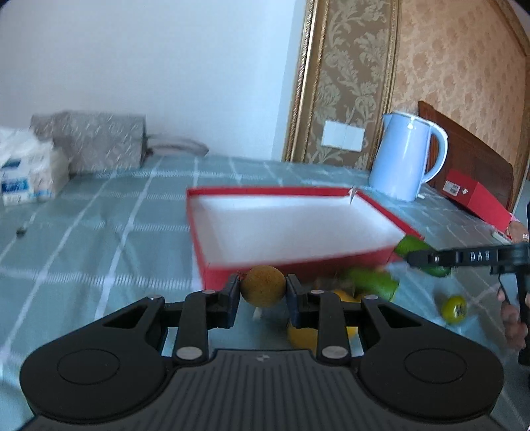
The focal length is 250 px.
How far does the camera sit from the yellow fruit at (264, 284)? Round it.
around 13 centimeters

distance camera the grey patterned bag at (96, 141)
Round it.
around 42 centimeters

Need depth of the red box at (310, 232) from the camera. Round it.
around 35 centimeters

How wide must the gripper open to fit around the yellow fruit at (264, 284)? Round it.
around 2 centimeters

